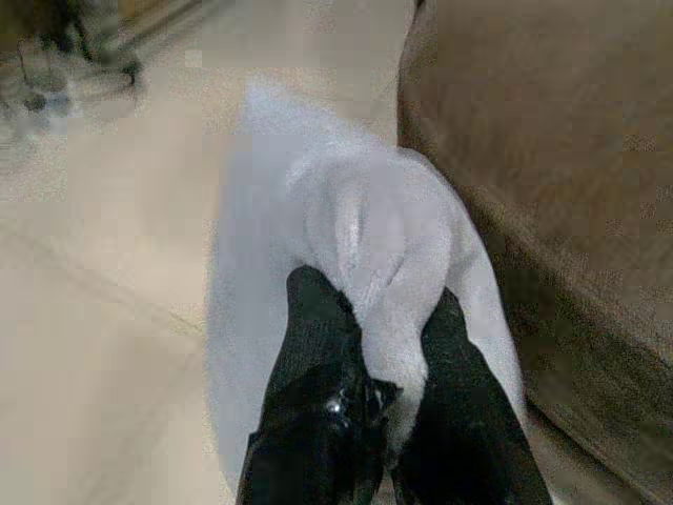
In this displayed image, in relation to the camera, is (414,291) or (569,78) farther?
(569,78)

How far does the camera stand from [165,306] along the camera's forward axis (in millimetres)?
656

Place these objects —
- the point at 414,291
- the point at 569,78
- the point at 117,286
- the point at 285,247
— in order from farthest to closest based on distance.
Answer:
the point at 117,286
the point at 569,78
the point at 285,247
the point at 414,291

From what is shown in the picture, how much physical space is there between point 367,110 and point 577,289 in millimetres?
726

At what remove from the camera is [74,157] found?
921mm

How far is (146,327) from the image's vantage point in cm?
63.8

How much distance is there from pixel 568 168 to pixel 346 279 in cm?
16.3

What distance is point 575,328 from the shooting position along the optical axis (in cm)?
18.8

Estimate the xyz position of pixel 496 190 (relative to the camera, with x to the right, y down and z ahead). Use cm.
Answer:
(7.8, -2.9, 20.9)

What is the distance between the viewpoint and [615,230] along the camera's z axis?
0.171 metres

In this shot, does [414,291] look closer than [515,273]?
Yes

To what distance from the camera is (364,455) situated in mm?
57

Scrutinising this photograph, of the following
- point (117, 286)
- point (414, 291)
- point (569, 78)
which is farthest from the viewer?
point (117, 286)

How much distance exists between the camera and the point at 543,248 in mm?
188

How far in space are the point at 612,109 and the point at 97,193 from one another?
881mm

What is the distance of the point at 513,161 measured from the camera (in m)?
0.207

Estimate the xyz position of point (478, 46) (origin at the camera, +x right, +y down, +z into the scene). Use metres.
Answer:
(0.086, -0.124, 0.260)

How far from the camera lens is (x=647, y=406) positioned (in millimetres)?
180

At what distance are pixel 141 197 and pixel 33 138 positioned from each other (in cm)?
41.3

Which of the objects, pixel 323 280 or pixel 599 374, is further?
pixel 599 374

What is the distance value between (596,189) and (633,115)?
4.1cm

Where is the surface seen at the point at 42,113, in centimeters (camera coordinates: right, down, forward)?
(-68.3, -31.6, 98.2)

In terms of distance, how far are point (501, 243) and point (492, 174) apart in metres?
0.035
